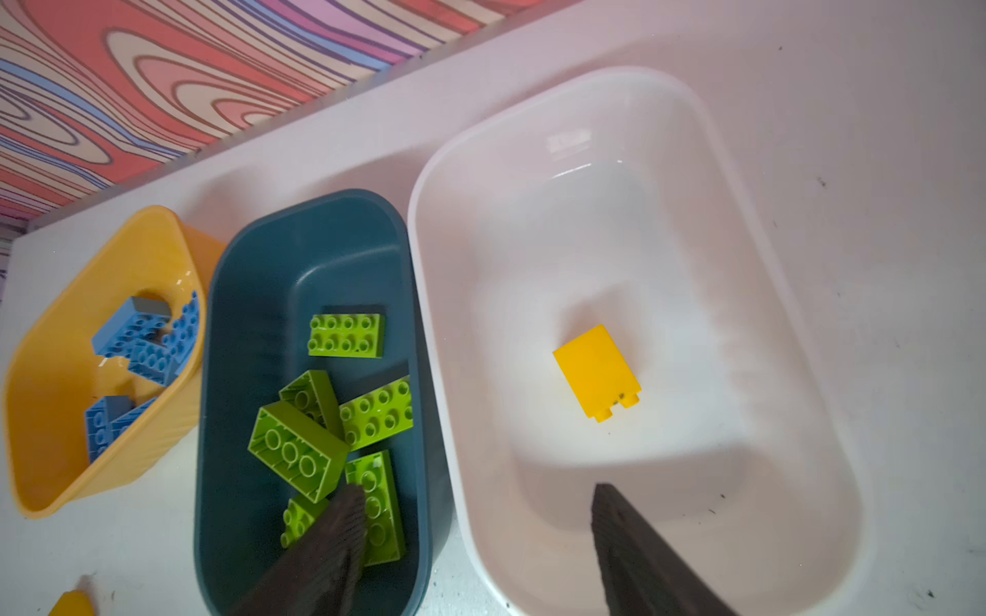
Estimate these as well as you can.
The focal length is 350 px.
Query: If I drag the large green lego near (367,471) straight away from the yellow lego near (604,383), which way does it move in the image, right or left?
Result: Left.
Query: If you stood opposite the camera facing the lens, which side is the teal container near (323,257) on, right or left?
Result: Right.
